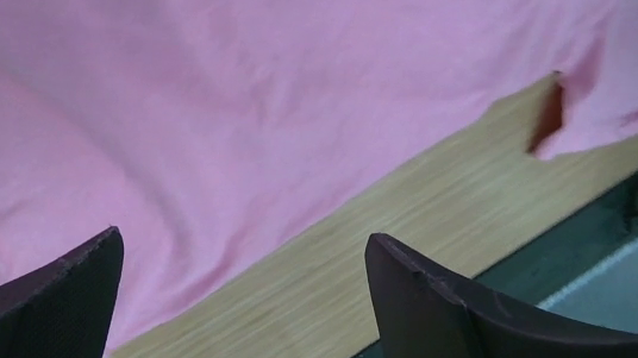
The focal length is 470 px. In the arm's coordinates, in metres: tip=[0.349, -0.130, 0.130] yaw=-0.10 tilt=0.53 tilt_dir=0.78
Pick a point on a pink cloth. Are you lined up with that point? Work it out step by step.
Pink cloth: pixel (187, 70)
Going straight down, the gripper lands at: (172, 118)
Error right in the image ≈ 0.011 m
Error up in the image ≈ 0.024 m
Image right, in the arm's axes = (cos(yaw), sin(yaw)) = (cos(-0.10), sin(-0.10)) = (0.995, -0.100)
Image up, in the arm's axes = (-sin(yaw), cos(yaw)) = (0.100, 0.995)
Move = error right × image right + error up × image up = 0.011 × (0.995, -0.100) + 0.024 × (0.100, 0.995) = (0.013, 0.023) m
New position = tip + move = (0.349, -0.130) + (0.013, 0.023) = (0.362, -0.107) m
Distance to move = √(0.013² + 0.023²) = 0.026 m
Lined up (within 0.02 m)? 0.026 ≥ 0.02, so no
